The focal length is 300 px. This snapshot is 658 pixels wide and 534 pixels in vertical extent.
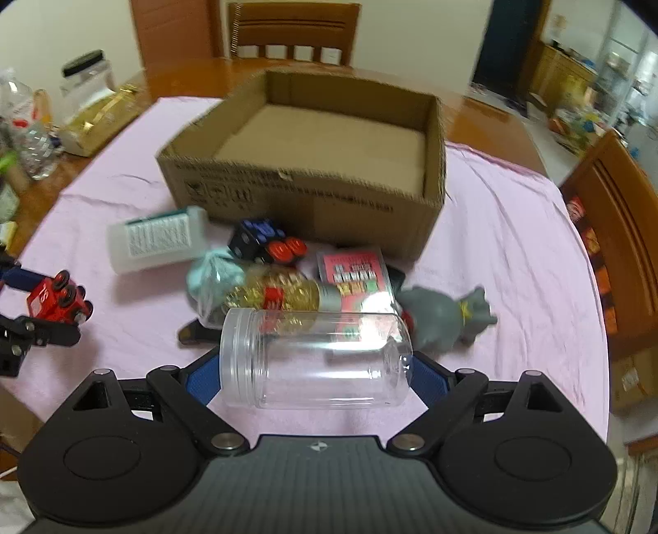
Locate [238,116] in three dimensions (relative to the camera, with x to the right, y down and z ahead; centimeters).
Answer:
(-10.3, -21.5, 34.4)

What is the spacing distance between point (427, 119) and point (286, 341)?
39.2 cm

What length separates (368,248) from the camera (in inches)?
10.12

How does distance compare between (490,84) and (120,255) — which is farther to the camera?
(490,84)

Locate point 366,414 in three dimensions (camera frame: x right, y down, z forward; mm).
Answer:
(35, 96, 206)

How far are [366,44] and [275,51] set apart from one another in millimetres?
1275

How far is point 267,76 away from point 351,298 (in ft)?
1.157

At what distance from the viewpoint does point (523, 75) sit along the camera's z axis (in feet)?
7.834

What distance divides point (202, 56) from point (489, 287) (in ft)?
7.645

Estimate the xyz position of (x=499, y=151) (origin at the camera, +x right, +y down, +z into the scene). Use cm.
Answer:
(29.9, -21.6, 40.6)

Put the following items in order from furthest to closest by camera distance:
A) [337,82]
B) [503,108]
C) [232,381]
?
[503,108] → [337,82] → [232,381]

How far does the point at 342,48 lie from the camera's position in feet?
2.235

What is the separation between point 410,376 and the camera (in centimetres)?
11.9

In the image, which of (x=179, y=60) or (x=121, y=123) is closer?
(x=121, y=123)

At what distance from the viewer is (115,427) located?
0.052m

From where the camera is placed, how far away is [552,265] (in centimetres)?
28.0

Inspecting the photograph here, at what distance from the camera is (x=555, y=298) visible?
0.845 feet

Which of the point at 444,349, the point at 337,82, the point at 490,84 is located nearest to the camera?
the point at 444,349

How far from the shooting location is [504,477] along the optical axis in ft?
0.131

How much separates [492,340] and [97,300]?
370mm

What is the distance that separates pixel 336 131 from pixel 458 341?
297 mm

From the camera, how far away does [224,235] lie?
0.931 feet

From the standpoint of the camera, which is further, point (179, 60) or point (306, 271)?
point (179, 60)
